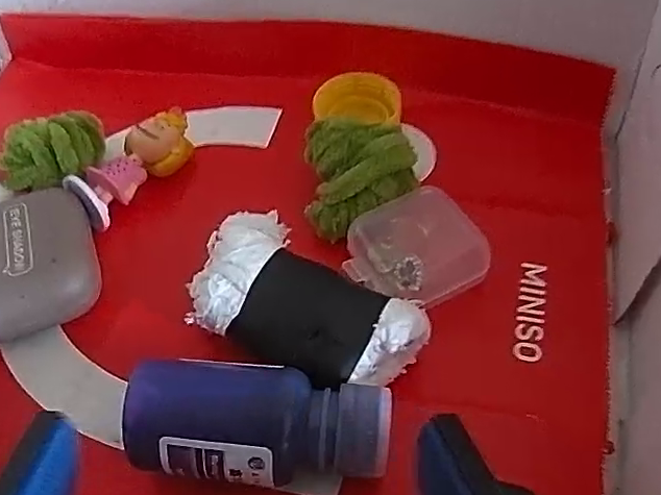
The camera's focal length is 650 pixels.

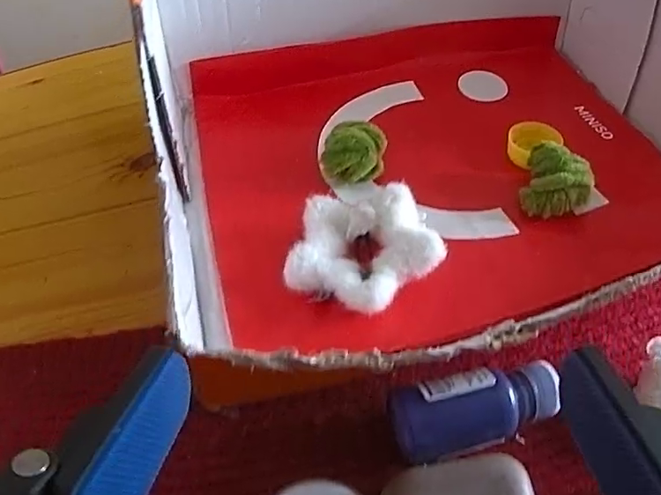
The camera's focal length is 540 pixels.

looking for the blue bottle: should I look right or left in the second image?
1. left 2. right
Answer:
2. right
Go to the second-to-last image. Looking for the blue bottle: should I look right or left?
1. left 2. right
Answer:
1. left
